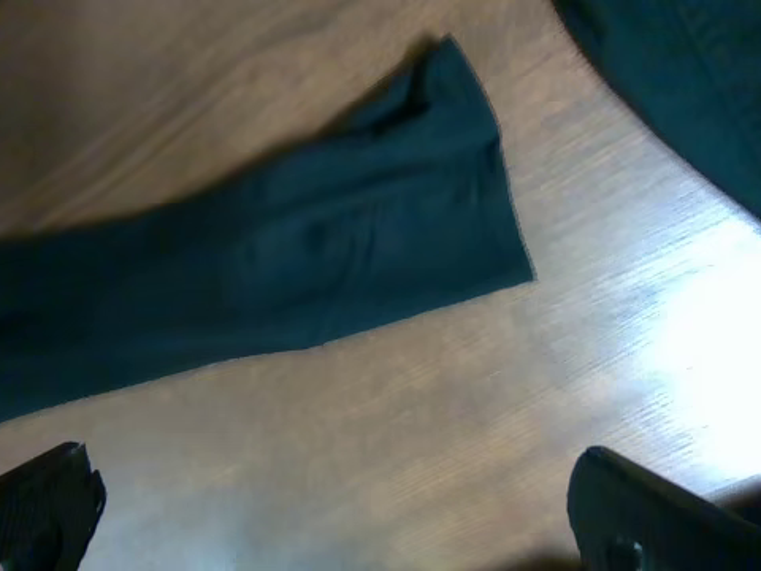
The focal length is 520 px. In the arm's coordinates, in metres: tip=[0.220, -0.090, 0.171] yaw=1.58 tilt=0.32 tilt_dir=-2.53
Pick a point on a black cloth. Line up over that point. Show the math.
Black cloth: pixel (357, 235)
Going straight down, the gripper lands at: (398, 295)
Gap right in the image: about -0.023 m
Gap up in the image: about 0.031 m
Image right, in the arm's axes = (cos(yaw), sin(yaw)) = (cos(1.58), sin(1.58)) = (-0.009, 1.000)
Image up, in the arm's axes = (-sin(yaw), cos(yaw)) = (-1.000, -0.009)
Move = gap right * image right + gap up * image up = -0.023 * (-0.009, 1.000) + 0.031 * (-1.000, -0.009) = (-0.031, -0.023) m
New position = tip + move = (0.220, -0.090) + (-0.031, -0.023) = (0.189, -0.113) m
Distance to move = sqrt((-0.031)^2 + (-0.023)^2) = 0.039 m
Lined up before the move (within 0.02 m)? 0.039 >= 0.02, so no
